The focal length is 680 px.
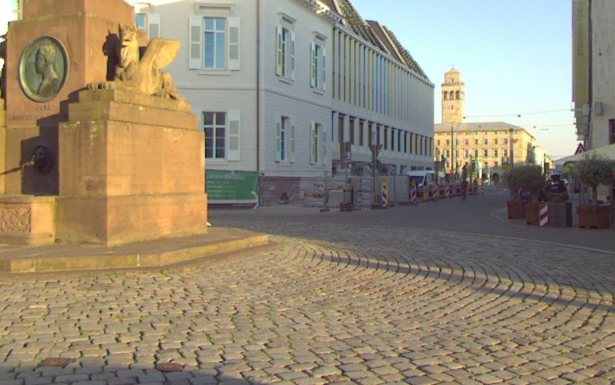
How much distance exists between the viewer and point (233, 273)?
894 cm

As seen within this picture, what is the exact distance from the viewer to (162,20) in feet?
124

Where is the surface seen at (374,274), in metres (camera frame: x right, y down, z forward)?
(0.91, 1.07, 9.29)

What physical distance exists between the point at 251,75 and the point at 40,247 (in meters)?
30.6

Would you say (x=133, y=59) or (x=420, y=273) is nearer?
(x=420, y=273)

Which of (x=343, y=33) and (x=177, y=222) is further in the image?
(x=343, y=33)

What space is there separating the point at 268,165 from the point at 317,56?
36.3 ft

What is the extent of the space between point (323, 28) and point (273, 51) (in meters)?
9.28

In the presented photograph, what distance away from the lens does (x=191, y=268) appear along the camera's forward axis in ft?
29.8

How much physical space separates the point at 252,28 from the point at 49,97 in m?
28.6

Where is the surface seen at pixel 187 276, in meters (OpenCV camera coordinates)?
(-1.52, 1.01, 8.53)

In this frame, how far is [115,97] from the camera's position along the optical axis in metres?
10.4

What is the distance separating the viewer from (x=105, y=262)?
899 cm

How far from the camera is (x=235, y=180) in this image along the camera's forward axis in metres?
31.6

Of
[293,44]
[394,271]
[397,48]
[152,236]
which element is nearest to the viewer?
[394,271]

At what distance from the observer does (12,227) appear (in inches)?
399

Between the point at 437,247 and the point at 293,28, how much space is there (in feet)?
107

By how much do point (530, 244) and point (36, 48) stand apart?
400 inches

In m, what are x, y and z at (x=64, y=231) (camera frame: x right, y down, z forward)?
(-3.72, 0.56, 10.31)

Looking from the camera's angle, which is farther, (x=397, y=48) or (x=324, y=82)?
(x=397, y=48)

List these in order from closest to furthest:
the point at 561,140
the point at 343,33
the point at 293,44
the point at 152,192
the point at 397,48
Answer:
the point at 152,192
the point at 561,140
the point at 293,44
the point at 343,33
the point at 397,48

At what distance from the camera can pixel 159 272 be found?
29.1 feet

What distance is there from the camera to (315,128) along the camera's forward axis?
156 ft
